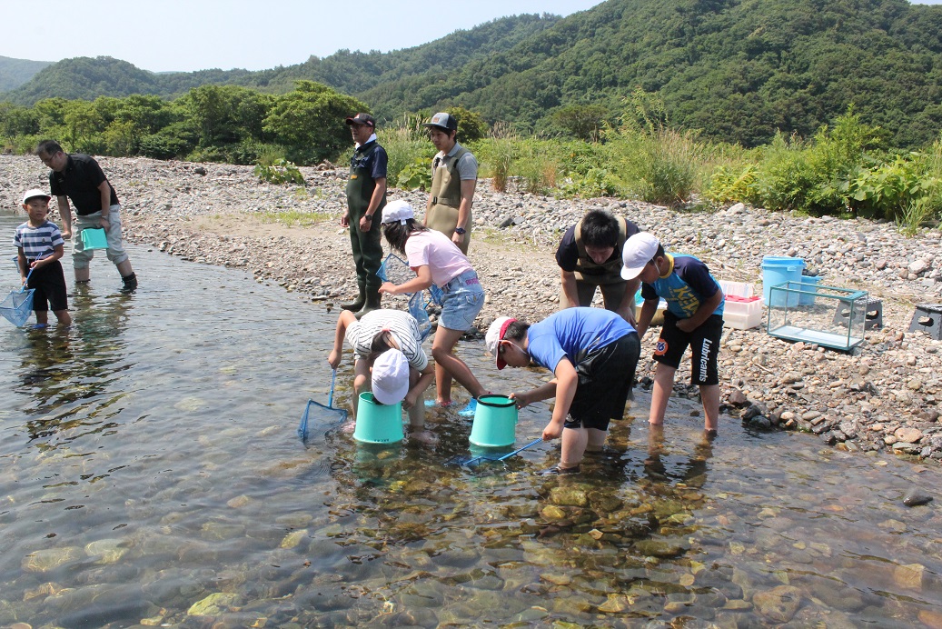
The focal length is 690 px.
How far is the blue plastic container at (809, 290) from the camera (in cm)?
734.4
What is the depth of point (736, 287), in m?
7.156
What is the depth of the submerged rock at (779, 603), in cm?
325.2
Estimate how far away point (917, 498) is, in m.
4.145
